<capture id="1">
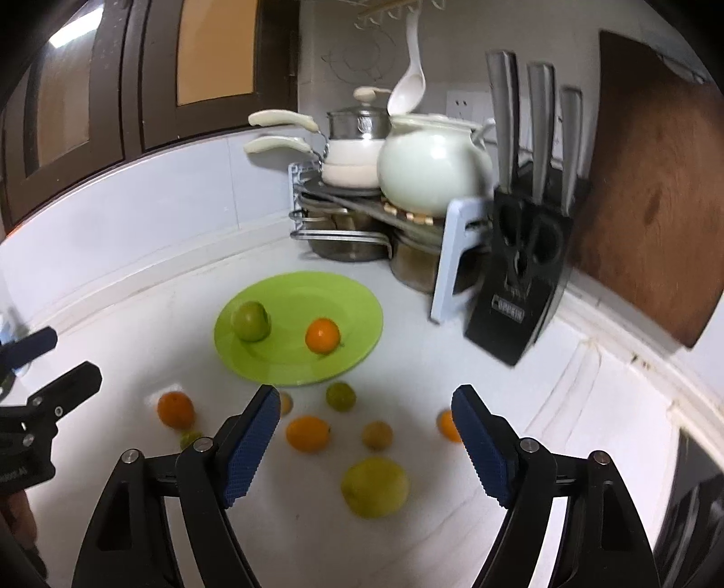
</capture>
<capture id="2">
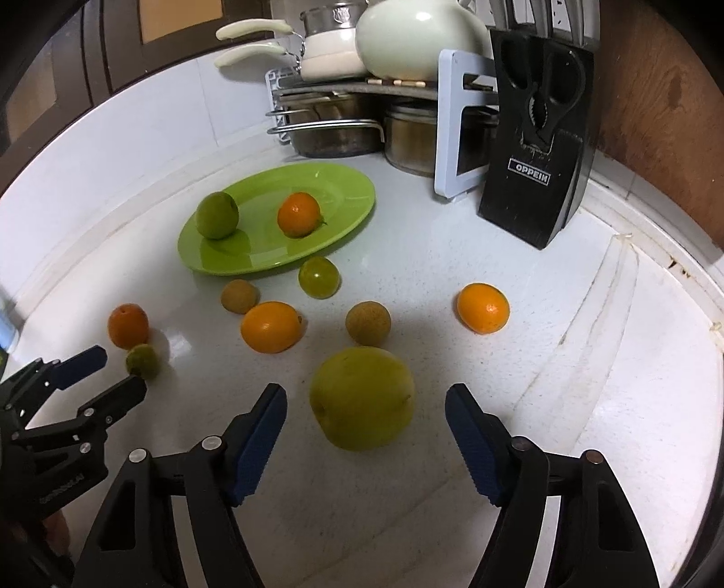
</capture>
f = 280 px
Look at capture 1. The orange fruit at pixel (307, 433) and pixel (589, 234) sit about 17 in from each other.
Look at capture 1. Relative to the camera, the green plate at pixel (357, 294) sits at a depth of 16 in.
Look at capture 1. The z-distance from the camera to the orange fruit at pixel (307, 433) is 9 in.
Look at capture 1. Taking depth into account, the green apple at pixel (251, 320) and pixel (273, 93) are 21 in apart.
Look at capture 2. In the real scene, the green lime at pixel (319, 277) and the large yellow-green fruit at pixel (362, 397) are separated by 4 in, point to point.
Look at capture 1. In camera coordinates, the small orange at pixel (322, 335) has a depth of 12 in.
